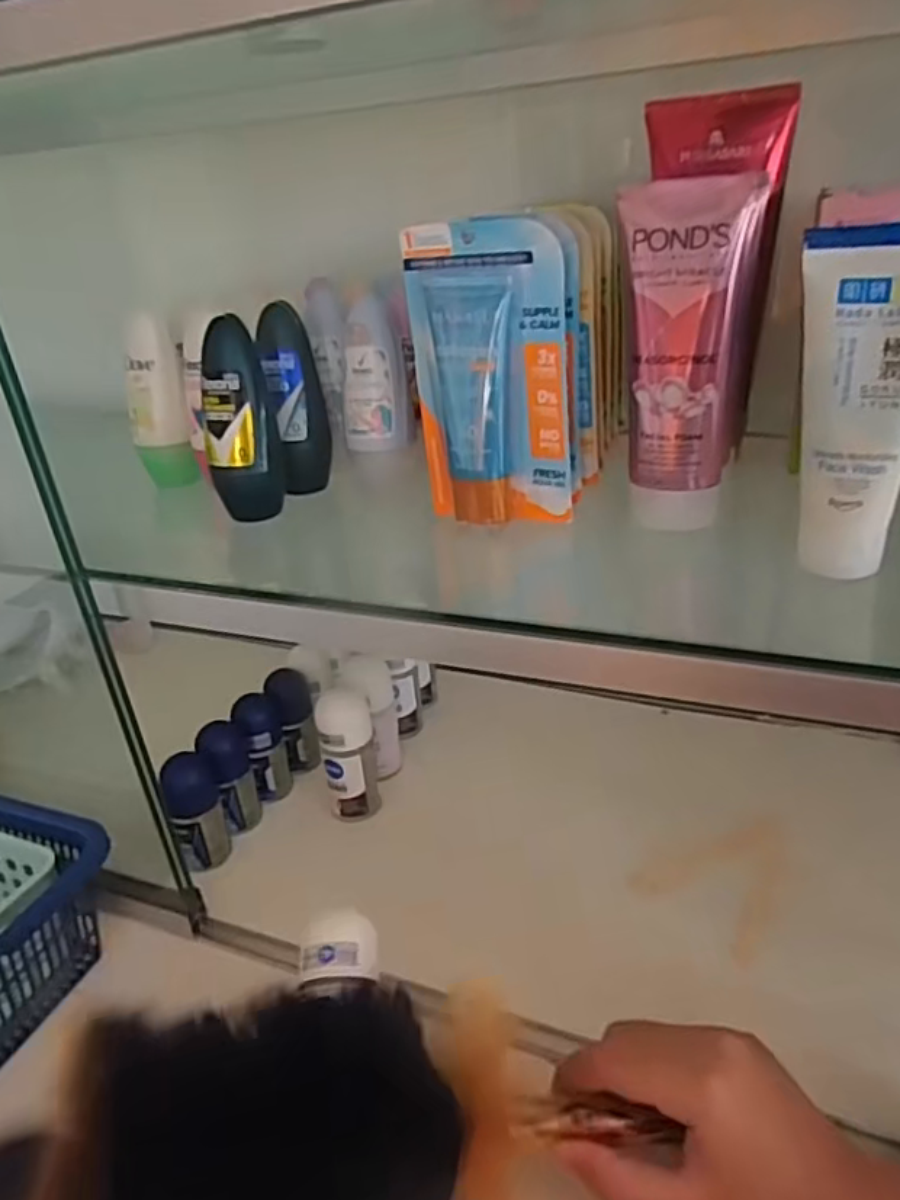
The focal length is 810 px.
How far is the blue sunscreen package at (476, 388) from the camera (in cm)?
40.4
